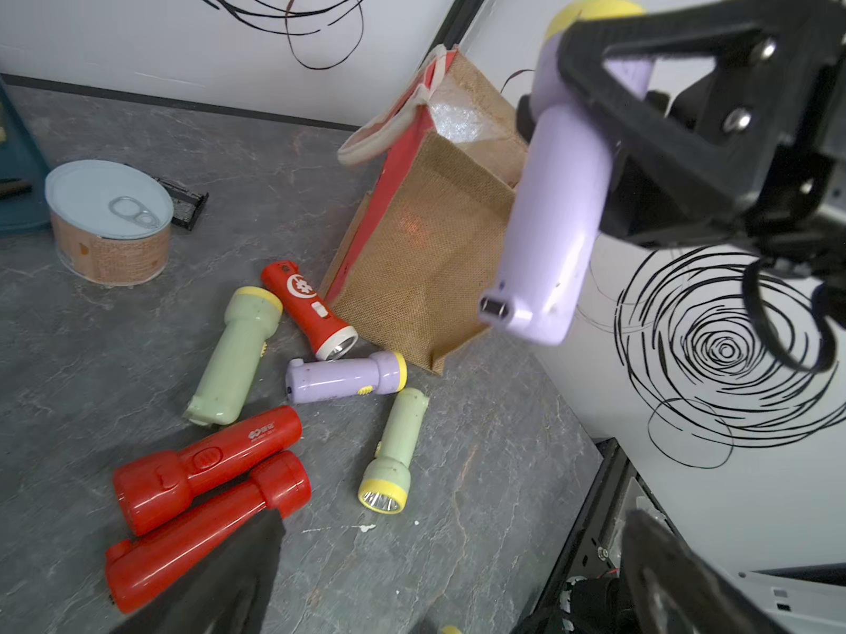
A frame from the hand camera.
Q: How much do the fingers need to go left or right to get in line with the held lilac flashlight at pixel (558,220), in inches?
A: right 1.5 in
Q: To line the tool tip up with the held lilac flashlight at pixel (558,220), do you move up or down in the image?
A: up
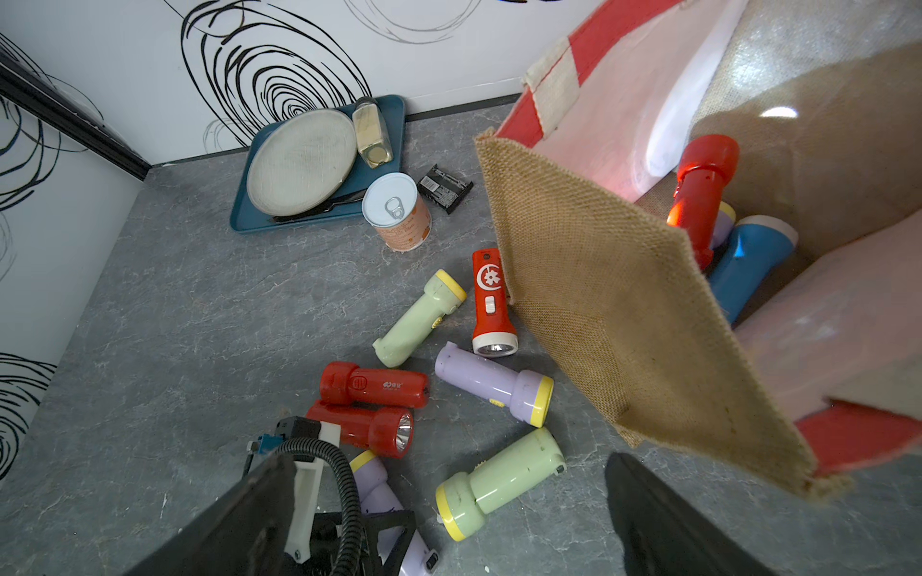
Q: How much do the fingers need to go left or right to get in line with the small black packet, in inches?
A: left 0.5 in
Q: To line the tool tip up with the red flashlight, do you move up or down in the image?
A: up
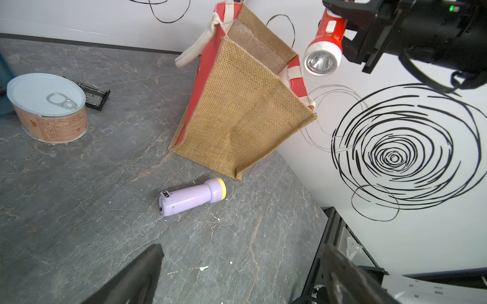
Q: How much do the fingers need to go left or right to get in line with the brown jute tote bag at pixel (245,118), in inches?
A: right 0.3 in
Q: To line the tool tip up with the white lid, do you move up or down in the image?
A: up
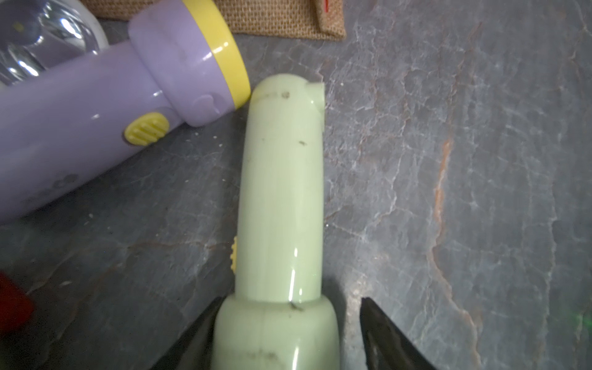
Q: How much do the fingers need to go left or right to get in line with the lilac flashlight at pixel (96,112), in inches?
A: left 2.8 in
Q: To line the tool tip up with the green flashlight at pixel (282,191), do you move up or down in the image?
A: up
